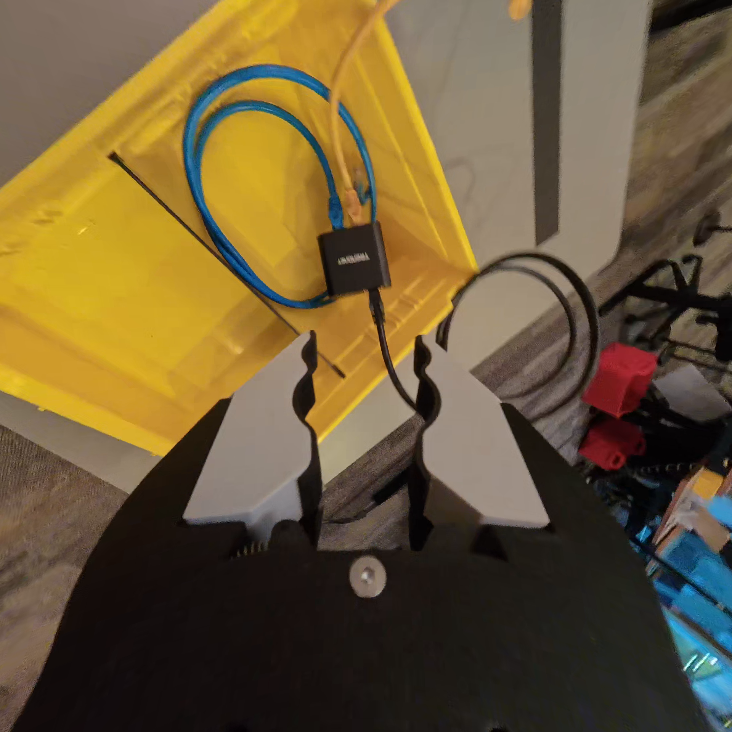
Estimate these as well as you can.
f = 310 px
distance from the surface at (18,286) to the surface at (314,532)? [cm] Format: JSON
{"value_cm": 109.4}
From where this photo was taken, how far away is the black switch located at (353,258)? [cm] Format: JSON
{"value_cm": 24.3}
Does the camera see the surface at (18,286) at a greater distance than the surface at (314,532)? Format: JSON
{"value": false}
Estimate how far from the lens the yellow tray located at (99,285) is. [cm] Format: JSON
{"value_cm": 22.3}
